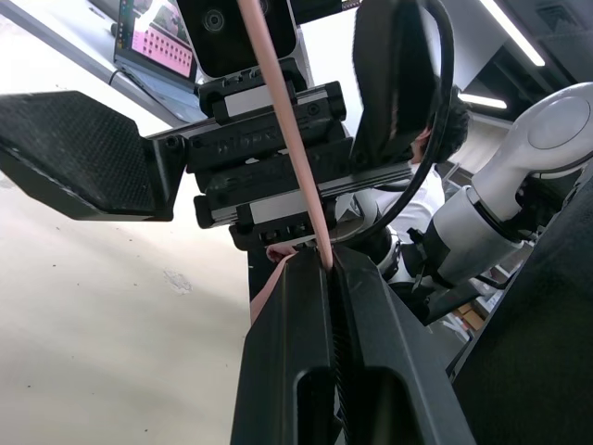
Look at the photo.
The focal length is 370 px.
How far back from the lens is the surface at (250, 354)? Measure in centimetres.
6
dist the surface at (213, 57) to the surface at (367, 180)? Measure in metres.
0.08
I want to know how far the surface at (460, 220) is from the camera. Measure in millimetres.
298
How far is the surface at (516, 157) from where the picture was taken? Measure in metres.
0.26
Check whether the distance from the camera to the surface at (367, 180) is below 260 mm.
yes
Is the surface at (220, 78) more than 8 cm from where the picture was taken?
yes
